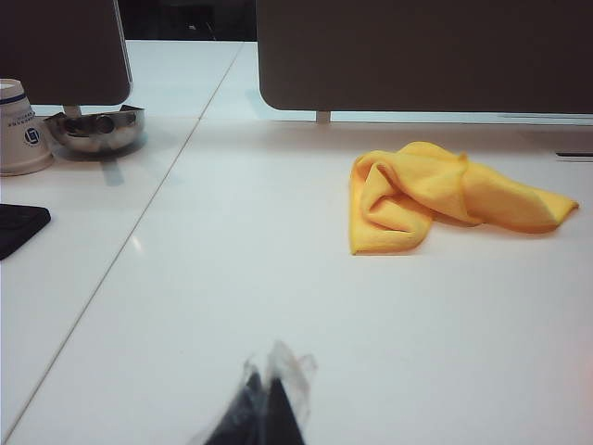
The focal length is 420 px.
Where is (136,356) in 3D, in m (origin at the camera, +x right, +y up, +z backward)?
(-0.110, -0.087, -0.278)

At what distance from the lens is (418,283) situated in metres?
0.346

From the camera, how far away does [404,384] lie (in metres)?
0.264

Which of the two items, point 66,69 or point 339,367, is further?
point 66,69

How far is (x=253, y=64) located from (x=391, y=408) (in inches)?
37.18

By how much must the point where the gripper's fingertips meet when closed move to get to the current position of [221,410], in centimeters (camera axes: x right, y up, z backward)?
(-3.9, -7.1, -15.2)

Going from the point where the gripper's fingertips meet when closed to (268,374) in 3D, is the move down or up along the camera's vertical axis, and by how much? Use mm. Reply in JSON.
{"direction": "down", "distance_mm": 58}

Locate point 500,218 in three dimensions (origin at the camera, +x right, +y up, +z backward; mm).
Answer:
(193, 5, -416)

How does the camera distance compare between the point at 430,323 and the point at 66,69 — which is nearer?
the point at 430,323

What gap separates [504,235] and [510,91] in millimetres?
348

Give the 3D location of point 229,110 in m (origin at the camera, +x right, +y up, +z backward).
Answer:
(-0.130, 0.195, -0.727)

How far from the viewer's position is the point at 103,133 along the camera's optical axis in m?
0.522

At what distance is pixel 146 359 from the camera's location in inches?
10.89

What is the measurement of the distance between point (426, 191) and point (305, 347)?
0.712 ft

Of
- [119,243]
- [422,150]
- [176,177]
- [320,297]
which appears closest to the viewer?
[320,297]

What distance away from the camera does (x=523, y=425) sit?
241 millimetres

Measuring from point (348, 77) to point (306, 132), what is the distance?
0.339ft

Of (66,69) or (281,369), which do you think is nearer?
(281,369)

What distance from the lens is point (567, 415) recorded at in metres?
0.247

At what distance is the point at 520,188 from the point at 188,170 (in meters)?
0.372

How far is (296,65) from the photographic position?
0.626 m

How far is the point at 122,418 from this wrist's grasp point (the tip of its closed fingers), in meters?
0.188

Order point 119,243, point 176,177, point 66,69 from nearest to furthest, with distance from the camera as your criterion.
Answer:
point 119,243 < point 176,177 < point 66,69

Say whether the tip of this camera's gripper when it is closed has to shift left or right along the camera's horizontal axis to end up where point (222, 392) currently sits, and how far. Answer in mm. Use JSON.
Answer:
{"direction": "left", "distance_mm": 40}

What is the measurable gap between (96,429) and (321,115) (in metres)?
0.546

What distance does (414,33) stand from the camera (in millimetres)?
605

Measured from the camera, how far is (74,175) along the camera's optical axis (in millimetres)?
503
